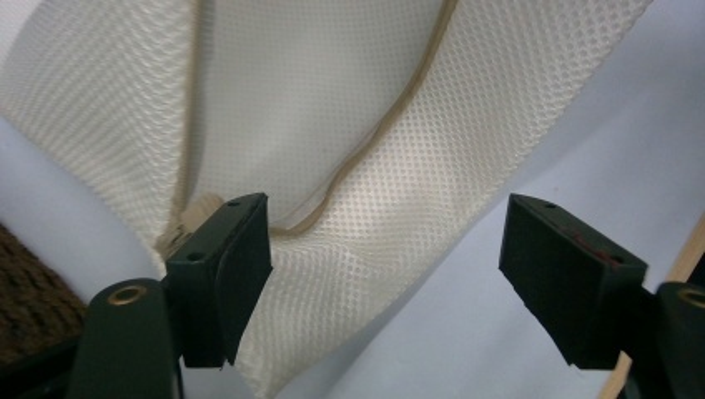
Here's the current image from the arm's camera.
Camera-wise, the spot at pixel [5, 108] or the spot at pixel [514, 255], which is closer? spot at pixel [514, 255]
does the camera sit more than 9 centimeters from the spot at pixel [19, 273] Yes
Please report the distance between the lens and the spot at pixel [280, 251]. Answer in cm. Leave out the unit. 17.1
